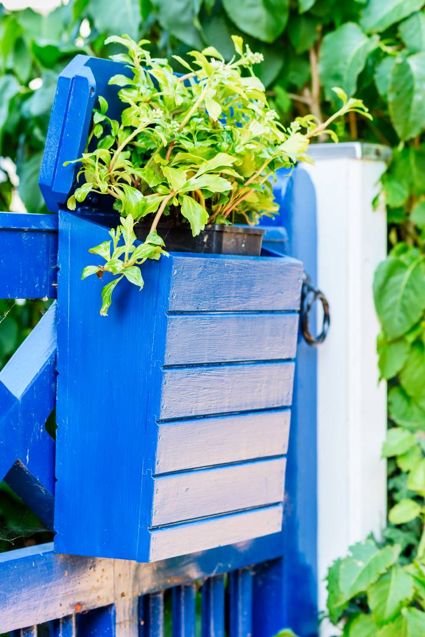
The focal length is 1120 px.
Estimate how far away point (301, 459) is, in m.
2.06
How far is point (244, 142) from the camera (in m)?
1.58
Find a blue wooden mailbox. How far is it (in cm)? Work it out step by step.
Position in the image: (162, 377)
Endpoints: (97, 60), (200, 549)
Apparent size = sqrt((200 - 97)**2 + (549 - 60)**2) = 500 px
Actual size ~ 71.1 cm
Depth = focal length * actual size / apparent size = 1120 * 71.1 / 500 = 159.3 cm
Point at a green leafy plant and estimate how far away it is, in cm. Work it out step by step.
Position in the image: (187, 150)
Endpoints: (82, 274), (337, 88)
Apparent size = sqrt((337 - 82)**2 + (274 - 88)**2) = 316 px
Actual size ~ 44.4 cm
Depth = focal length * actual size / apparent size = 1120 * 44.4 / 316 = 157.4 cm
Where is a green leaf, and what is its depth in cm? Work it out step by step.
Position in the image: (344, 57)
Endpoints: (329, 98), (355, 24)
Apparent size = sqrt((355 - 329)**2 + (98 - 24)**2) = 78 px
Actual size ~ 15.5 cm
Depth = focal length * actual size / apparent size = 1120 * 15.5 / 78 = 222.6 cm
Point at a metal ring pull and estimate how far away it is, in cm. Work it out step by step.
Position in the image: (306, 309)
Endpoints: (307, 274), (317, 344)
Apparent size = sqrt((317 - 307)**2 + (344 - 274)**2) = 71 px
Actual size ~ 13.0 cm
Depth = focal length * actual size / apparent size = 1120 * 13.0 / 71 = 205.1 cm
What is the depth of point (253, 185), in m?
1.64
